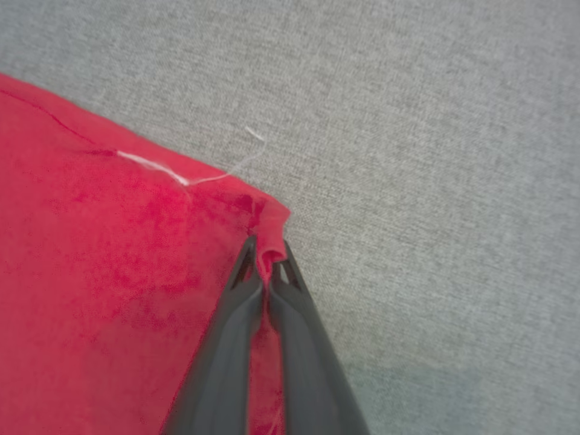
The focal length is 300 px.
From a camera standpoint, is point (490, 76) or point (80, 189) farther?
point (490, 76)

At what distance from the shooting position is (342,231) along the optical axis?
0.11 metres

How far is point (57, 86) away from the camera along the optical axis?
10.2 centimetres

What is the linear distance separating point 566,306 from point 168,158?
6.41 inches

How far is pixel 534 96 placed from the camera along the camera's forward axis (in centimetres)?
12.8

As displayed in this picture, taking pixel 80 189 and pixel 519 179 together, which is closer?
pixel 80 189

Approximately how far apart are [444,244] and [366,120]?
0.06 metres

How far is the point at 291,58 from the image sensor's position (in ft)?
0.38

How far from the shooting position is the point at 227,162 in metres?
0.11

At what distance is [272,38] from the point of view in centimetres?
11.5

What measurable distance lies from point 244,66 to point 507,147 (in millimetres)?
107

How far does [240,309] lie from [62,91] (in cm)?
10.7

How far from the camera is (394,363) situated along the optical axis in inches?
4.49

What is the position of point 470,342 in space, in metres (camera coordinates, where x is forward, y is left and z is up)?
(0.118, -0.068, -0.047)

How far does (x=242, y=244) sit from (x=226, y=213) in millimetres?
16

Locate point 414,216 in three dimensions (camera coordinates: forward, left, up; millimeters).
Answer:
(117, -46, 0)

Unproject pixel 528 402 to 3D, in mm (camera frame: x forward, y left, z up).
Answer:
(121, -93, -72)

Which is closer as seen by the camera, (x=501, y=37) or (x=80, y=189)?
(x=80, y=189)

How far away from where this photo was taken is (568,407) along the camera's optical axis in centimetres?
12.4

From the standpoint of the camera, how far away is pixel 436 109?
121mm

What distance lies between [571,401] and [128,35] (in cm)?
22.7
